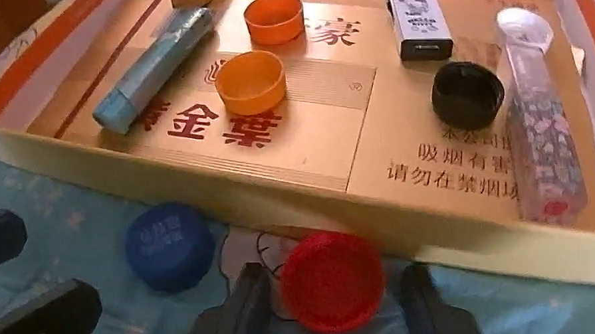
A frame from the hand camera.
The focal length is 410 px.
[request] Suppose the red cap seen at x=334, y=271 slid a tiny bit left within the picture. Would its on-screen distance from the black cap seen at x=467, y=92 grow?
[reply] yes
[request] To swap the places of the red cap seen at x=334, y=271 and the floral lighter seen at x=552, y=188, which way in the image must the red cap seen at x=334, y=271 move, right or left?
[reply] right
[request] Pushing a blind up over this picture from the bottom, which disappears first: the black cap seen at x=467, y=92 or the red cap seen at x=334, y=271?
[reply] the red cap
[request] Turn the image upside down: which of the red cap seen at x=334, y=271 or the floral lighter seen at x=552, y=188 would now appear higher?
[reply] the red cap
